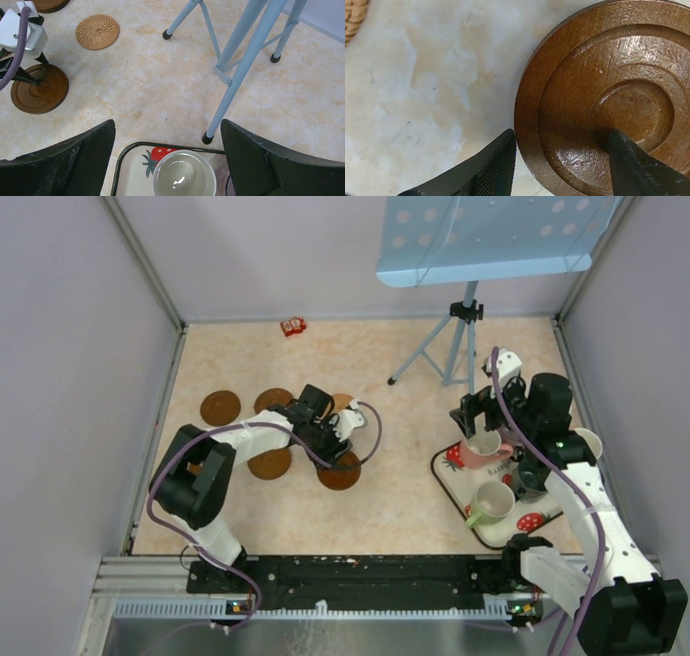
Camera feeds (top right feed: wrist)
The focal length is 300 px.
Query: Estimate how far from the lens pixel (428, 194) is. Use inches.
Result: 3.0 inches
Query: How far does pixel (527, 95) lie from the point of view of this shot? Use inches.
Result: 5.4 inches
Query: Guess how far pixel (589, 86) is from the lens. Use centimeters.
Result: 13.2 centimeters
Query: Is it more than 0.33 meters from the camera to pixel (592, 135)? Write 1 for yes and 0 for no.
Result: 0
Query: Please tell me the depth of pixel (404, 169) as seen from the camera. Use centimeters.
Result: 16.7 centimeters
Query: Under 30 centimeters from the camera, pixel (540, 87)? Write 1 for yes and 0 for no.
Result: 1
